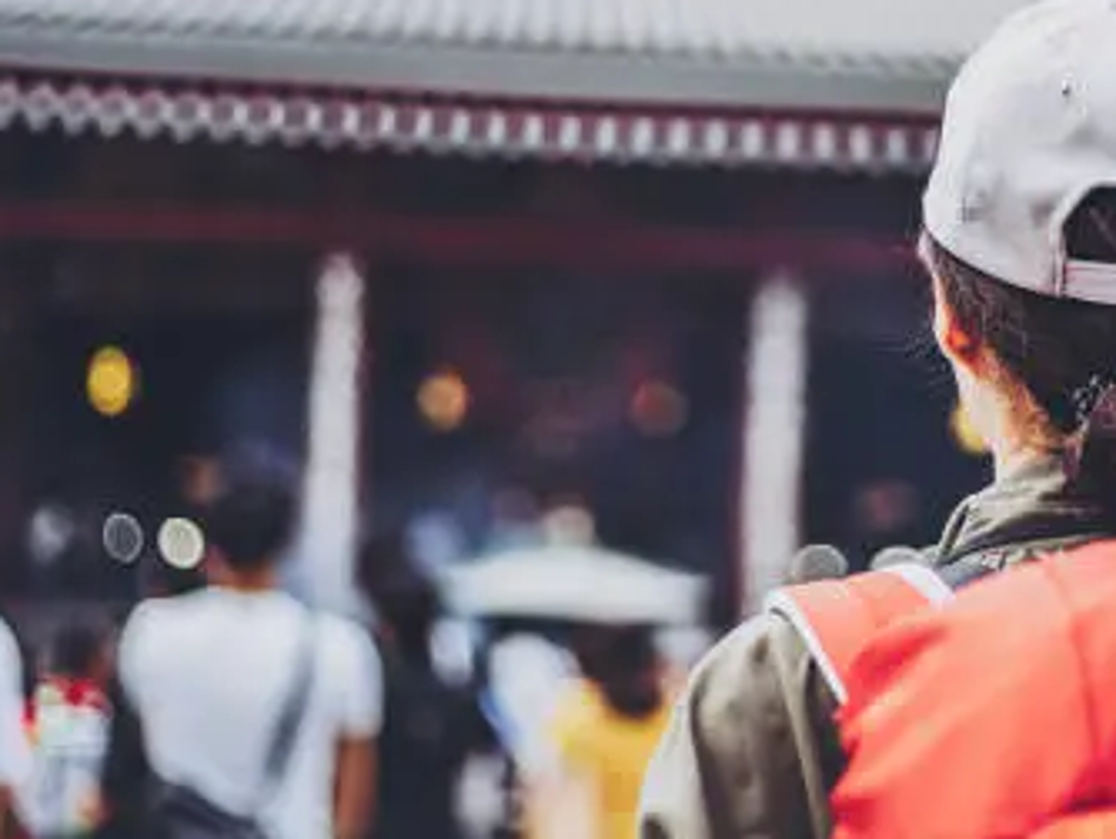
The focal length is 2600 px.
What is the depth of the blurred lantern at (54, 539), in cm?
1359.0
